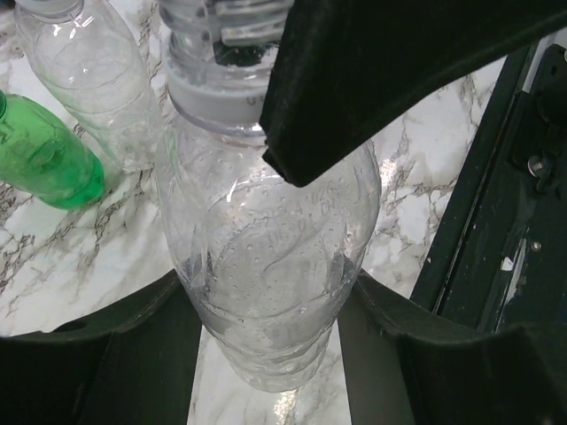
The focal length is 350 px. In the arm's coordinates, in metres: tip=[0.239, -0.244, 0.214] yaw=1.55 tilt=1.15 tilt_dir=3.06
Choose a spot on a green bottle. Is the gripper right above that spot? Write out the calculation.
Green bottle: at (46, 161)
Going straight down, the gripper lands at: (271, 260)
Error right in the image ≈ -0.148 m
Error up in the image ≈ 0.079 m
Image right, in the arm's axes = (cos(yaw), sin(yaw)) = (cos(1.55), sin(1.55)) = (0.021, 1.000)
Image up, in the arm's axes = (-sin(yaw), cos(yaw)) = (-1.000, 0.021)
Move = error right × image right + error up × image up = -0.148 × (0.021, 1.000) + 0.079 × (-1.000, 0.021) = (-0.082, -0.146) m
Target = tip + move = (0.239, -0.244) + (-0.082, -0.146) = (0.157, -0.390) m
Length of the move = √((-0.082)² + (-0.146)²) = 0.167 m
Lined up (within 0.02 m)? 0.167 ≥ 0.02, so no
